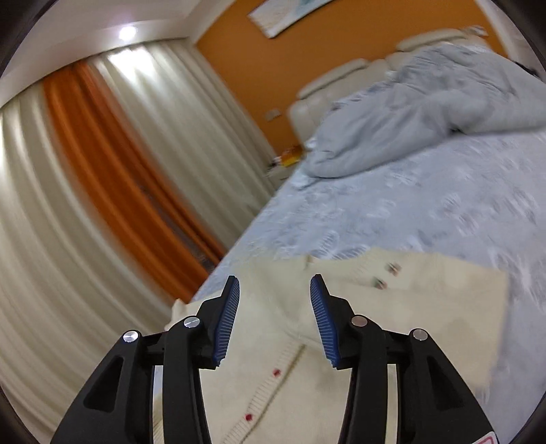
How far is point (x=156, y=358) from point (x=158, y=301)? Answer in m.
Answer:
That's roughly 1.292 meters.
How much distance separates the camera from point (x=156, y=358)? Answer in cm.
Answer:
That's 6.7 centimeters.
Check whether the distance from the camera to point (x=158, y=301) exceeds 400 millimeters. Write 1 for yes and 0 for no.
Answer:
1
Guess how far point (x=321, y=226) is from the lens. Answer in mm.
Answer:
It's about 579 millimeters away.
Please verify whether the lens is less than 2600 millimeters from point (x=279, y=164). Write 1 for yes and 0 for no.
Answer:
1
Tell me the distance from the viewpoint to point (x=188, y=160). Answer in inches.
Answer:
It's roughly 55.3 inches from the lens.
